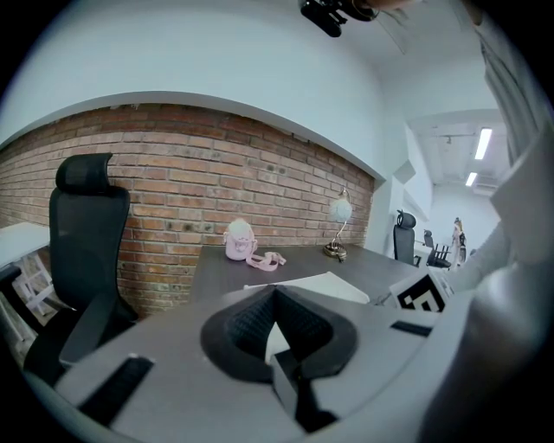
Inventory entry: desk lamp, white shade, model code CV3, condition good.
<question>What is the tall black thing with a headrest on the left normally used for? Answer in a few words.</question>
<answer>Sitting on at a desk</answer>
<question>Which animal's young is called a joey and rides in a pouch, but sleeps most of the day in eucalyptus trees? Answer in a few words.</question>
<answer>The koala</answer>
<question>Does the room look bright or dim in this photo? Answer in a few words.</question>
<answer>Bright</answer>
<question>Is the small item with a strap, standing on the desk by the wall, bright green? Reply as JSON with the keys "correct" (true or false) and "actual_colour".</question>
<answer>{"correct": false, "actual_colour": "pink"}</answer>
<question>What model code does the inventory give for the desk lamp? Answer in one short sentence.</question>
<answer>The desk lamp's model code is CV3.</answer>
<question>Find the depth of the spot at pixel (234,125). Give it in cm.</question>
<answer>~55.6 centimetres</answer>
